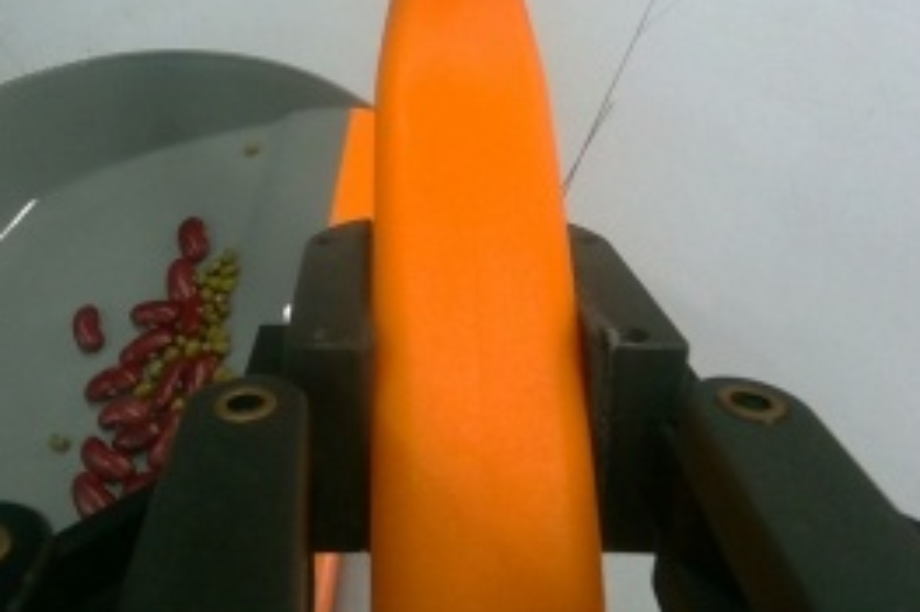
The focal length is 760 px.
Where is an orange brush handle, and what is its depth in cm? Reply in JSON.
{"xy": [484, 540], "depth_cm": 7.3}
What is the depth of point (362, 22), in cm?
29.9
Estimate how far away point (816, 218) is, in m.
0.227
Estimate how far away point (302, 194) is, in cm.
24.3
